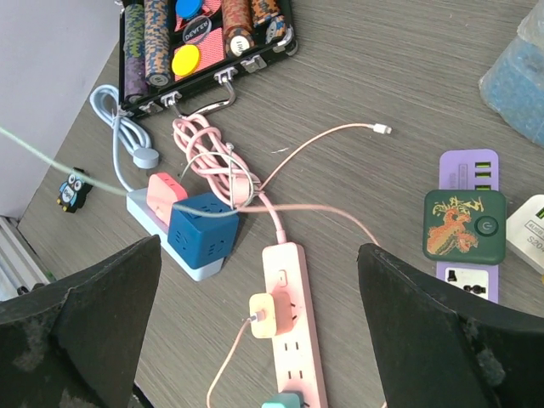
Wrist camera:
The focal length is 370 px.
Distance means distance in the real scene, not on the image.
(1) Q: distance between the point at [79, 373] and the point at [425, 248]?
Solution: 26.7 centimeters
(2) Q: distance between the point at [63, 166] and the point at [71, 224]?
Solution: 12.1 centimeters
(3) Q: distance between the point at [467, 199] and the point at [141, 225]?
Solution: 44.2 centimeters
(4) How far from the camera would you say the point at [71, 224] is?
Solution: 62.9 centimeters
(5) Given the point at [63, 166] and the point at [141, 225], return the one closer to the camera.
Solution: The point at [141, 225]
